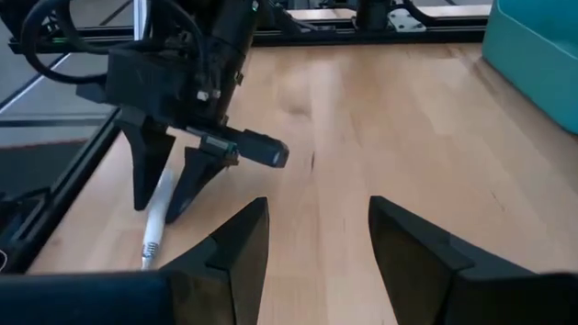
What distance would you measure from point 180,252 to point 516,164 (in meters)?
0.33

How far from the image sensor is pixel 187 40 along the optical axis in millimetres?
229

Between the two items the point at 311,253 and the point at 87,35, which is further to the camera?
the point at 87,35

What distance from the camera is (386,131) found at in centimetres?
33.8

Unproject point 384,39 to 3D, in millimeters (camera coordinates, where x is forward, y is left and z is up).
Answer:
(500, -161, 206)

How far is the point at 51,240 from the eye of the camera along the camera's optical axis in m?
0.25

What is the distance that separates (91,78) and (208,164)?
114mm

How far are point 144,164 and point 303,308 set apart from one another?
16.8 cm

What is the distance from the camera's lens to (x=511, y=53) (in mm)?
388

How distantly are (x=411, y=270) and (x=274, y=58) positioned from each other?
451 mm

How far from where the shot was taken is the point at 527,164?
29.4 cm

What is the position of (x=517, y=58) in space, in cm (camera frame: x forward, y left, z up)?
(37.7, -29.2, 13.3)

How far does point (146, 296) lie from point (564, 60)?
0.43 m

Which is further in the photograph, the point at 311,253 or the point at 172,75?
the point at 311,253

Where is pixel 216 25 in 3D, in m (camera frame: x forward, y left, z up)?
(0.225, 0.055, 0.104)

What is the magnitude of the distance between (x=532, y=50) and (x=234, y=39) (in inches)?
13.90

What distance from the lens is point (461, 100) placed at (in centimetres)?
37.7

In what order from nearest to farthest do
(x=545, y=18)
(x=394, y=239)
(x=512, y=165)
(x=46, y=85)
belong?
(x=394, y=239) < (x=512, y=165) < (x=545, y=18) < (x=46, y=85)

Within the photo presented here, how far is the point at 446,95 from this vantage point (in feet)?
1.27

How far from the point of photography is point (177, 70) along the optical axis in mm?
209

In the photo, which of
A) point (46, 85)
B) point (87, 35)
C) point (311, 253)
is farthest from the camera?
point (46, 85)

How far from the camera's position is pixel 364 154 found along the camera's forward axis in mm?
311

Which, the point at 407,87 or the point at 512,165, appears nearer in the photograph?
the point at 512,165
